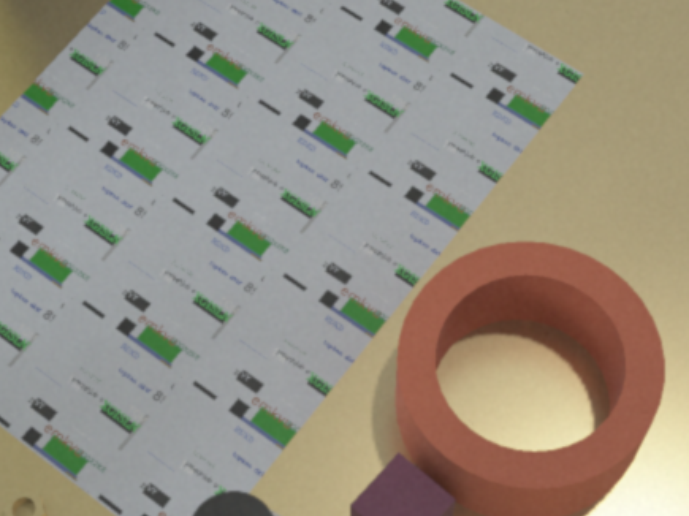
The range from the camera to the cube seen at [401, 512] is 650 millimeters.
The picture puts pixel [434, 136] at a depth of 755 millimeters.
Depth comparison of pixel [656, 368] and pixel [37, 133]: the farther is pixel [37, 133].
Pixel [105, 132] sits 759 millimeters from the camera.
Going straight from pixel [78, 464] to the cube seen at [401, 512] covers 144 millimeters.
In this image, the depth of pixel [78, 464] is roughly 690 millimeters.
Seen from the camera, pixel [276, 70] lies at a depth of 772 millimeters.
The picture puts pixel [567, 429] at a depth of 695 millimeters.
